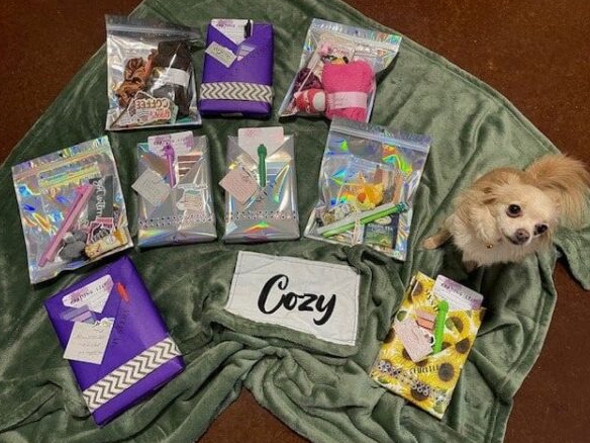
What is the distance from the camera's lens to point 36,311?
128 centimetres

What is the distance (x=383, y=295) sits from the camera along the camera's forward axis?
123 cm

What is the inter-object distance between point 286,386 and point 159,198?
54 cm

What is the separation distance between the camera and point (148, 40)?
144 centimetres

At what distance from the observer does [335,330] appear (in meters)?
1.22

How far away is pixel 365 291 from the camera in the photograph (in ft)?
4.09

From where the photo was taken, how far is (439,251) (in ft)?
4.19

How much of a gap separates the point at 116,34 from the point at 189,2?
234 millimetres

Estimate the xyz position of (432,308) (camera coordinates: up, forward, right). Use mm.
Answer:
(-200, 1214, 316)

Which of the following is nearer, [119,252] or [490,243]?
[490,243]

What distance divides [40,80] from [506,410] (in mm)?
1497

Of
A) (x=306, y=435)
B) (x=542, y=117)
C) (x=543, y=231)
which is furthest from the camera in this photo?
(x=542, y=117)

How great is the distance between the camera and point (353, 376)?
117 centimetres

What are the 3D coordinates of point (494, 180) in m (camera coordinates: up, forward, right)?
(0.08, 0.99, 0.37)

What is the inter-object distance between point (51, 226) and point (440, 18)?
1218 mm

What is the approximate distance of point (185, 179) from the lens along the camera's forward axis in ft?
4.32

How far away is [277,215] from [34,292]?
622 mm

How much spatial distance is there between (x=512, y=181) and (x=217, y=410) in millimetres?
802

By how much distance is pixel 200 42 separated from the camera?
1478 mm

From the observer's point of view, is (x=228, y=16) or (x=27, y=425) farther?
(x=228, y=16)

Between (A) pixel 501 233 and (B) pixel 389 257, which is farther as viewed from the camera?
(B) pixel 389 257

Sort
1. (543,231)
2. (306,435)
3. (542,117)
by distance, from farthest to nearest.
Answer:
(542,117), (306,435), (543,231)

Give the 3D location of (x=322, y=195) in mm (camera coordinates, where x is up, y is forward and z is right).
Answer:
(64, 1318, 69)
